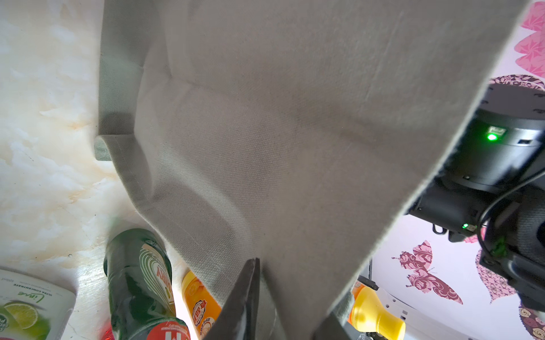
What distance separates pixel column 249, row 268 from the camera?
approximately 0.083 metres

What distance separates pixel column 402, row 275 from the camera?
approximately 0.692 metres

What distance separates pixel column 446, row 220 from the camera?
approximately 0.181 metres

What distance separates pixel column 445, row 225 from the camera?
approximately 0.185 metres

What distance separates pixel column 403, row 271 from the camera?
approximately 0.688 metres

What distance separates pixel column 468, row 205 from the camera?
approximately 0.171 metres

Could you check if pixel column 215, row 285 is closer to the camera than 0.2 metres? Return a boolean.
true

